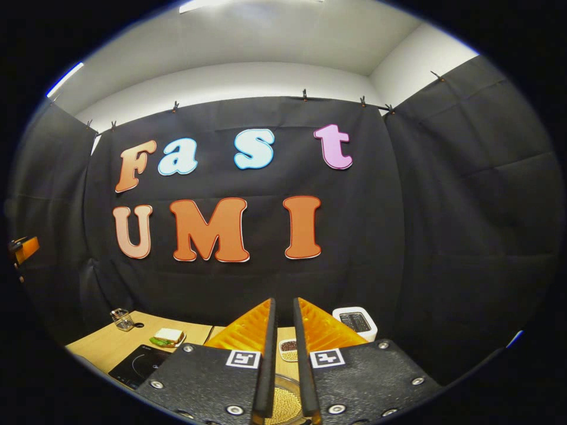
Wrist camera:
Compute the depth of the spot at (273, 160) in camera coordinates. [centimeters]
78.2 centimeters
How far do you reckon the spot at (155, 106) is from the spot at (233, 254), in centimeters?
147.6 centimeters
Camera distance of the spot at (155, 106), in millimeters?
1018 millimeters
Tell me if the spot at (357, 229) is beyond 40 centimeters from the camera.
yes
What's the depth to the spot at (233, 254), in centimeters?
73.4 centimeters
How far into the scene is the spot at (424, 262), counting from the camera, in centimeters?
65.4 centimeters
